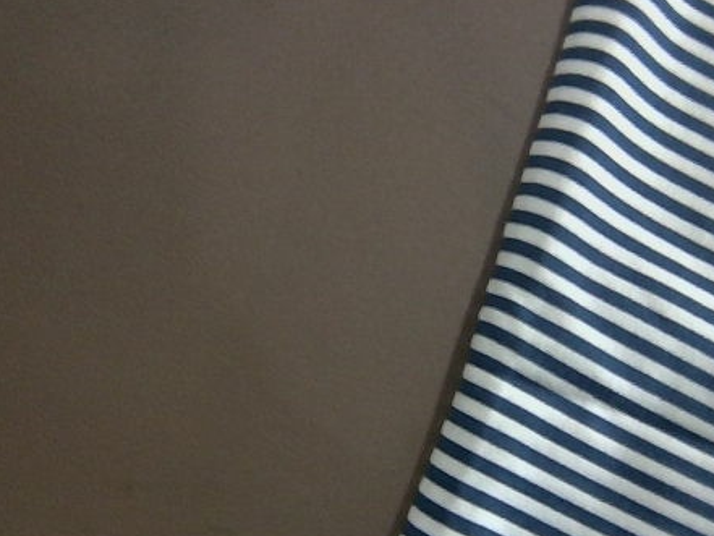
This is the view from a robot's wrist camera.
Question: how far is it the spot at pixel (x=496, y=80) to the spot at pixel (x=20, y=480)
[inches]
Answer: 5.4 in

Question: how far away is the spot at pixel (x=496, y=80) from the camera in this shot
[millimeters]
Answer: 173 mm

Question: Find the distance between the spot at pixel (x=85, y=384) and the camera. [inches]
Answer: 6.3 in

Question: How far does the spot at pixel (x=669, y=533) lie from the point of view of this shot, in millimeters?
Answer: 163 mm

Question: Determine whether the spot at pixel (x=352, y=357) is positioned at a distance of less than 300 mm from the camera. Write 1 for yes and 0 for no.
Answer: 1

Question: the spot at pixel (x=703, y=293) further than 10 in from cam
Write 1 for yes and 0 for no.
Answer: 0

